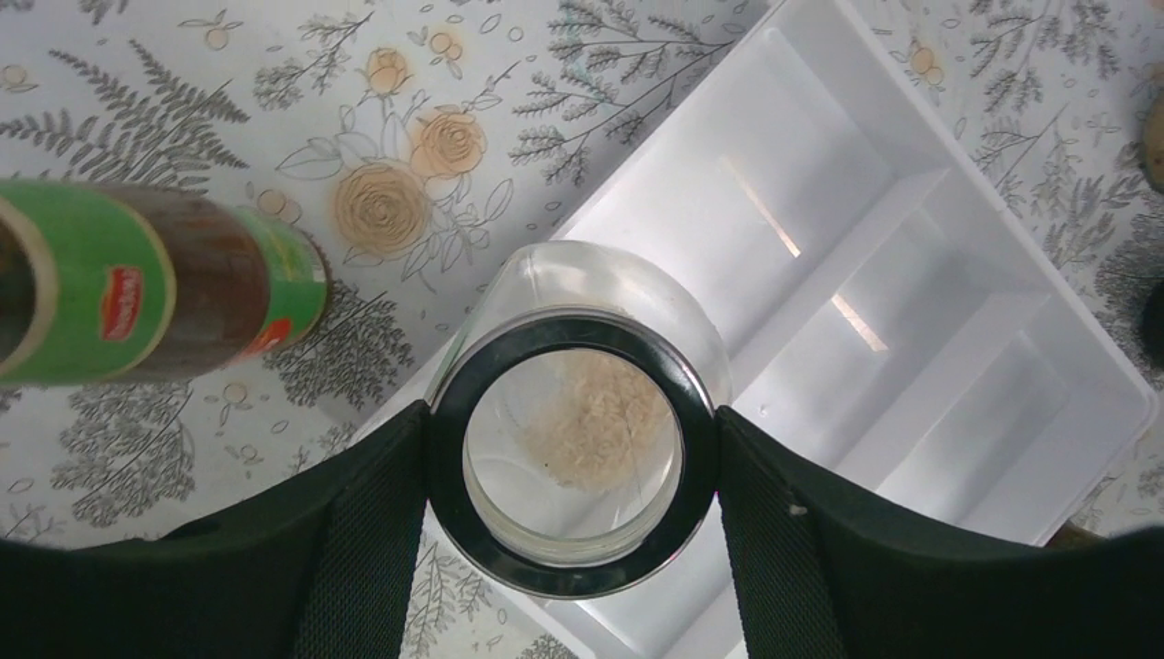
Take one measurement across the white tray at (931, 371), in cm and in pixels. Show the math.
True size ≈ 26.6 cm
Opposite edges: (683, 103), (1086, 492)
Size in the image = √((1086 - 683)² + (492 - 103)²) = 560 px
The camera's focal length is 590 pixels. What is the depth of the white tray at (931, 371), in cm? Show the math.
Distance from the camera = focal length · true size / size in the image = 590 · 26.6 / 560 = 28.0 cm
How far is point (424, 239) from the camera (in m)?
0.254
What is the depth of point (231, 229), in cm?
15.3
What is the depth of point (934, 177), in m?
0.265
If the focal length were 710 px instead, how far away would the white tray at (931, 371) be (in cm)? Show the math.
Distance from the camera = focal length · true size / size in the image = 710 · 26.6 / 560 = 33.7 cm
